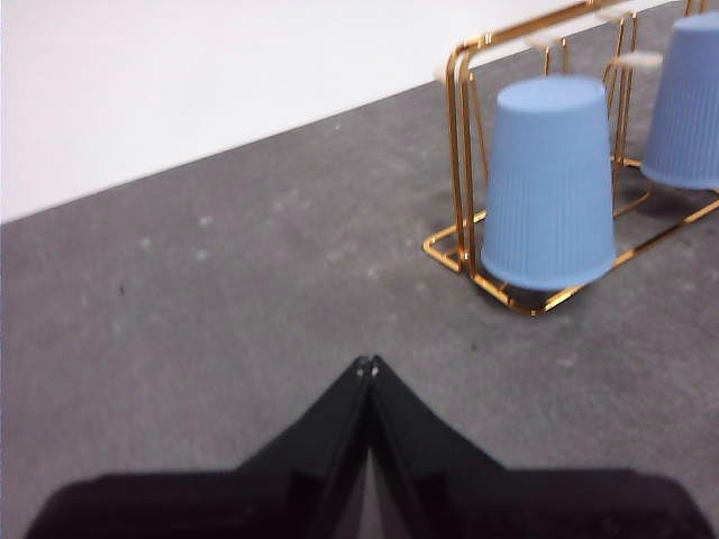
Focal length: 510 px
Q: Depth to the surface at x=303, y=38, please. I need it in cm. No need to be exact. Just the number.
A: 69
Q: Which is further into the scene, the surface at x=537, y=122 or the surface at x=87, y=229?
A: surface at x=87, y=229
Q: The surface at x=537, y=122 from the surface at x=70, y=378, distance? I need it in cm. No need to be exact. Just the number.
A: 36
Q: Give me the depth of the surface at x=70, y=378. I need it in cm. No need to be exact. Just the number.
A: 38
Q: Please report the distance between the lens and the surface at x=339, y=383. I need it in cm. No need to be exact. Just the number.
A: 11
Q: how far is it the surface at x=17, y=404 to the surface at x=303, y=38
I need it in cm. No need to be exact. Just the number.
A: 55
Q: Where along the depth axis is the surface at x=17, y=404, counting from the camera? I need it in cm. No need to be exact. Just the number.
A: 37
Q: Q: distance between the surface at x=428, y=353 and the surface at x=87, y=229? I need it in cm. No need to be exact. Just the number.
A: 43
